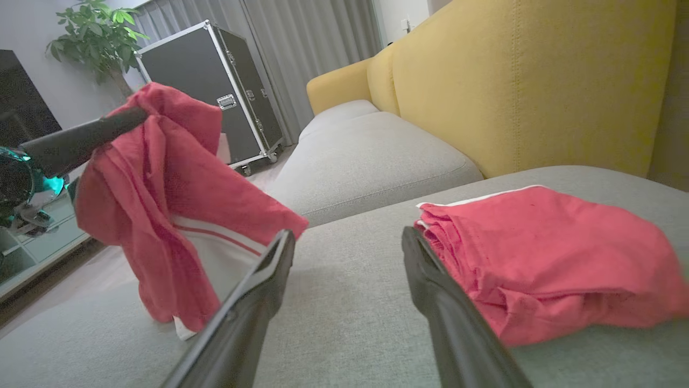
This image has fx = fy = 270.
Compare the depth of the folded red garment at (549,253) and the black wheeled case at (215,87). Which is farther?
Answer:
the black wheeled case
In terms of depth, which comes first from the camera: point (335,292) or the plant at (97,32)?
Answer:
point (335,292)
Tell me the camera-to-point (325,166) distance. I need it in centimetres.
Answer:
73.9 cm
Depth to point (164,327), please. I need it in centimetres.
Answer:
29.3 cm
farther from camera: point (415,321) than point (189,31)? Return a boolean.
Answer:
false
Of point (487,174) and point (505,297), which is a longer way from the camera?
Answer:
point (487,174)
